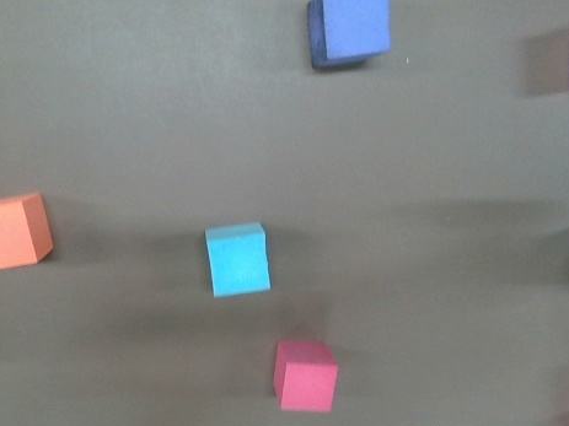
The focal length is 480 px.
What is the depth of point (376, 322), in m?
0.580
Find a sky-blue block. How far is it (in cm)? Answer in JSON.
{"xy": [236, 248], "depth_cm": 47.8}
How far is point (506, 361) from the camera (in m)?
0.605
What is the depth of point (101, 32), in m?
0.468
